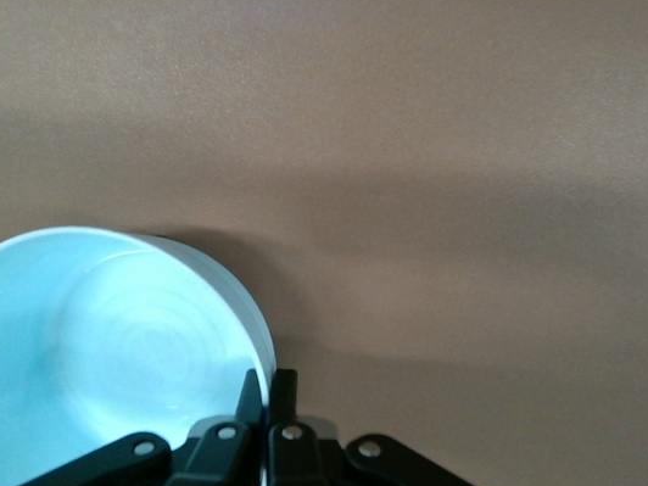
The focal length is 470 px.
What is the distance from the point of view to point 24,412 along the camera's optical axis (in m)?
0.169

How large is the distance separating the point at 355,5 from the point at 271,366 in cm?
12.3

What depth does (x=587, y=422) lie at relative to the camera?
0.186 m

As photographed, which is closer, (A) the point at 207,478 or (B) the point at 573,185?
(A) the point at 207,478

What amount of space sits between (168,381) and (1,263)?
7.4 cm

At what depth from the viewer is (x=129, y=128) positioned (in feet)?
0.545

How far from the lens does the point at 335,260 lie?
17.5cm

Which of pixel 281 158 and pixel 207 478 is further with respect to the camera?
pixel 281 158

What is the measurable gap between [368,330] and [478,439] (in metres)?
0.062

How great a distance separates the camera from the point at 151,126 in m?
0.166

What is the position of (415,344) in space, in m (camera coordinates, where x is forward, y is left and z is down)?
(0.181, -0.035, 0.038)

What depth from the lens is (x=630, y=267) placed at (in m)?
0.173

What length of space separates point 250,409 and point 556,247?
0.120 m

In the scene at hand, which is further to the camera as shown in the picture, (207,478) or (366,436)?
(366,436)

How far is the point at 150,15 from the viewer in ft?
0.519

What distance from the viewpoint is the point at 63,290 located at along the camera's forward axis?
17.3 centimetres

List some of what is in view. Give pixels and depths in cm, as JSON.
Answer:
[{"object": "blue bowl", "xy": [84, 359], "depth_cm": 18.2}]

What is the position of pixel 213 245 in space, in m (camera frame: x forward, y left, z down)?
(0.174, 0.041, 0.001)
